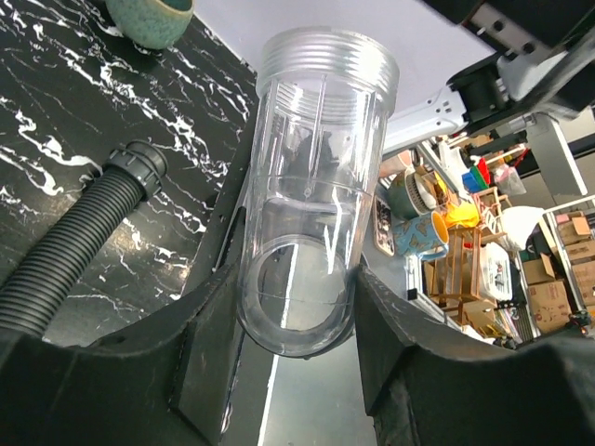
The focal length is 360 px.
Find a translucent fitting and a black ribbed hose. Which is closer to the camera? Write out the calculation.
Translucent fitting: pixel (327, 81), depth ≈ 12.3 cm
Black ribbed hose: pixel (35, 290), depth ≈ 30.6 cm
Comparison: 12.3 < 30.6
Answer: translucent fitting
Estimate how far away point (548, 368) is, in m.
0.036
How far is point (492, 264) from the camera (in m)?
2.534
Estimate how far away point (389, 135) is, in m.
0.527
